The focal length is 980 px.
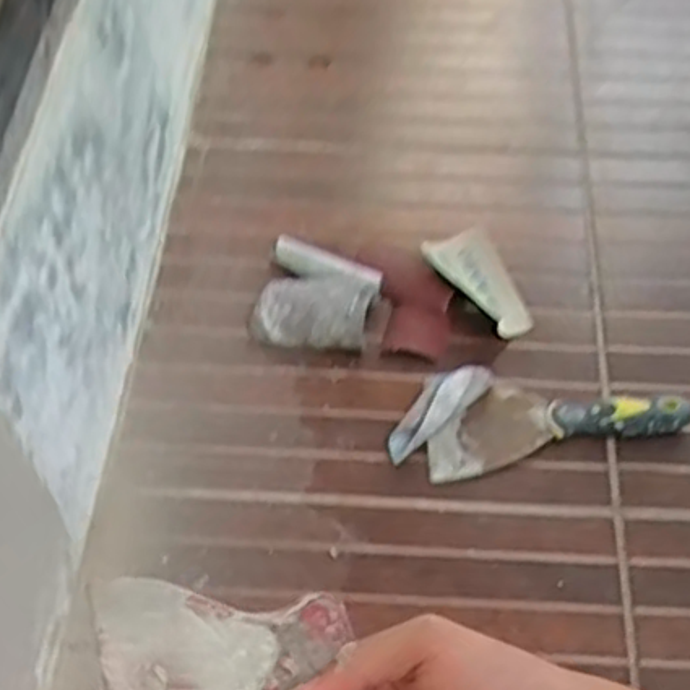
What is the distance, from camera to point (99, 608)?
377 mm

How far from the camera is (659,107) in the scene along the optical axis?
99.6cm

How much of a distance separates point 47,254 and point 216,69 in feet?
1.571

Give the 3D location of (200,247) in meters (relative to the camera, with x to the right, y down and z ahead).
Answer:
(-0.126, -0.082, 0.885)

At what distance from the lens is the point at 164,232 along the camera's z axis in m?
0.900

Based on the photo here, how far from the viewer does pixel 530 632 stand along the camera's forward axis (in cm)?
64.8

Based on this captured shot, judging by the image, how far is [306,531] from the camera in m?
0.700

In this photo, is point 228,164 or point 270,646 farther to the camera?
point 228,164

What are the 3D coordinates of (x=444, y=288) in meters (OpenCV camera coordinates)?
(0.082, -0.045, 0.822)

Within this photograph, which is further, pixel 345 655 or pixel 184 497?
pixel 184 497

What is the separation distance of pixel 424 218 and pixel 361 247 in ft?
0.228

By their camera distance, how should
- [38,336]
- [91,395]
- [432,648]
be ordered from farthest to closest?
[91,395] > [38,336] > [432,648]

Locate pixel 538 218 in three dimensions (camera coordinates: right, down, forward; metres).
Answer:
(0.177, -0.113, 0.919)

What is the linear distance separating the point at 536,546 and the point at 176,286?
37.7cm

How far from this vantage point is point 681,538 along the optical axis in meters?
0.693

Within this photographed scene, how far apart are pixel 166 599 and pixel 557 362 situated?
51.2 centimetres

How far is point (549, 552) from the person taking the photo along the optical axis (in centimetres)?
69.4

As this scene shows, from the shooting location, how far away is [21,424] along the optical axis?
58.9 centimetres

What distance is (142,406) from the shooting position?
78.0cm

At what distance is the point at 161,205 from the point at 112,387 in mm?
214

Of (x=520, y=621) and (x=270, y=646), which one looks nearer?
(x=270, y=646)

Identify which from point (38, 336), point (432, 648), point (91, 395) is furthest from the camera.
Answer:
point (91, 395)

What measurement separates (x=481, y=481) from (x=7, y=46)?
0.416 meters
